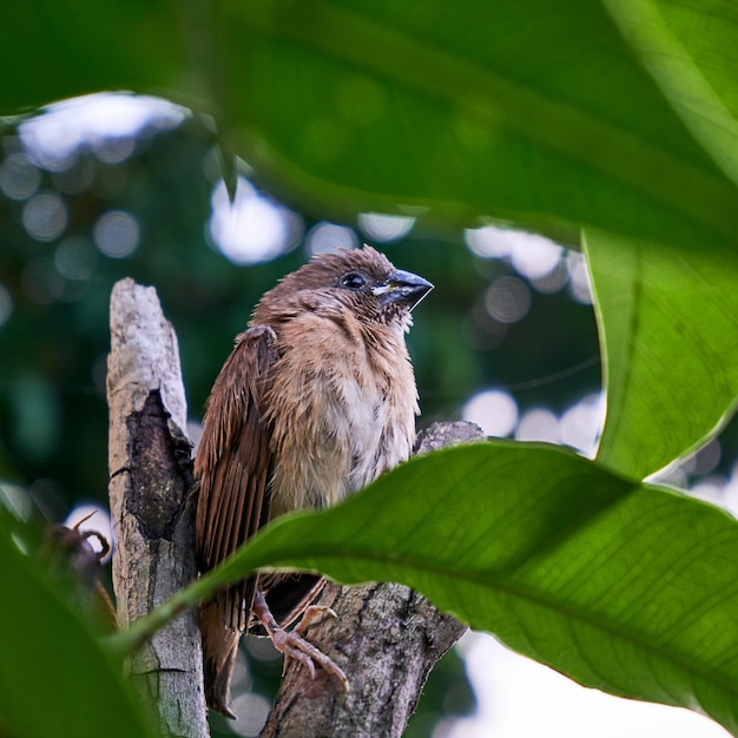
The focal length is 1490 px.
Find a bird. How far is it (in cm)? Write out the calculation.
Location: (301, 436)
Opposite edges: (209, 705), (364, 245)
Size in pixels = √((364 − 209)² + (705 − 245)²) = 485 px
Actual size ≈ 10.0 cm
Distance from the camera = focal length × actual size / size in pixels = 1490 × 10.0 / 485 = 30.7 cm
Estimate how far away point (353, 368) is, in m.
0.31
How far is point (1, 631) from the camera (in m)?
0.14
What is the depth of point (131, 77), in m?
0.13
